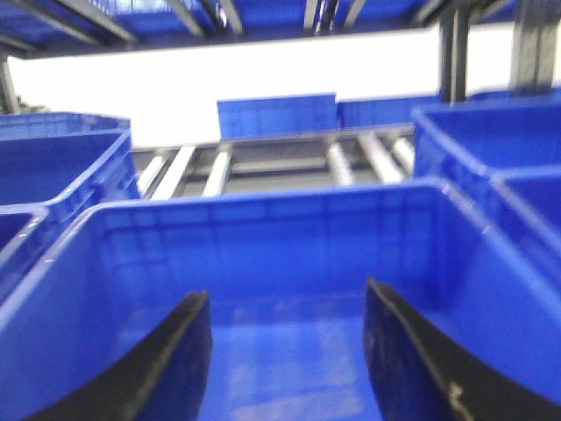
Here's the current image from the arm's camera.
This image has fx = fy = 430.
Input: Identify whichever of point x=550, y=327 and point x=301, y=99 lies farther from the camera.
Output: Point x=301, y=99
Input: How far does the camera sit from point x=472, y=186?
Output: 21.8 inches
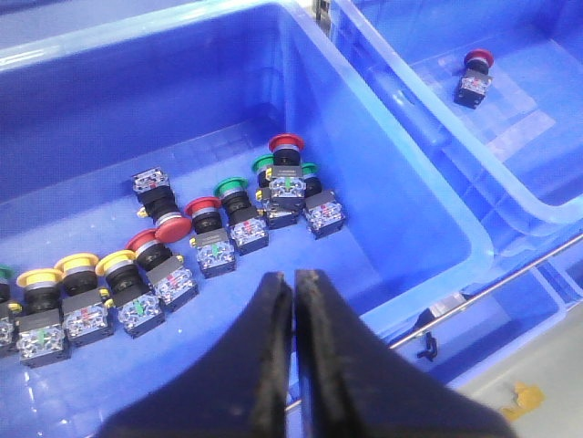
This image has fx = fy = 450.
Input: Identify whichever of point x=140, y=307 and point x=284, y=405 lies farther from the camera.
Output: Point x=140, y=307
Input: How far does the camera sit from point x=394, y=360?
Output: 3.1 inches
